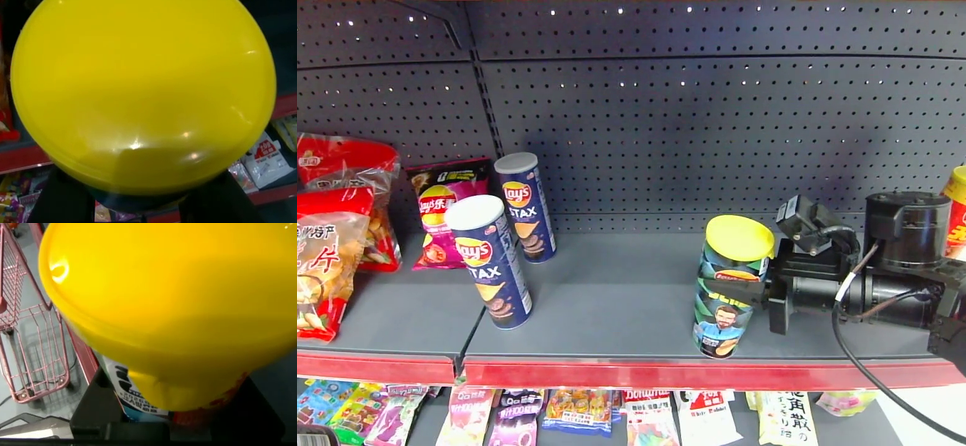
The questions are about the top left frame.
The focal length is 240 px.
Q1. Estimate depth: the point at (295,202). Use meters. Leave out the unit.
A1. 1.136

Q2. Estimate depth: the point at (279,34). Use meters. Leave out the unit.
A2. 0.608

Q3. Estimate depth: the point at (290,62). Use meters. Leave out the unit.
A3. 0.539

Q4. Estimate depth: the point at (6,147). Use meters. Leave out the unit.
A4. 0.372

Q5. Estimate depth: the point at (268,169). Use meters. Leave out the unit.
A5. 0.793

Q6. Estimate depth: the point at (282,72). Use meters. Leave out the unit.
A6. 0.517

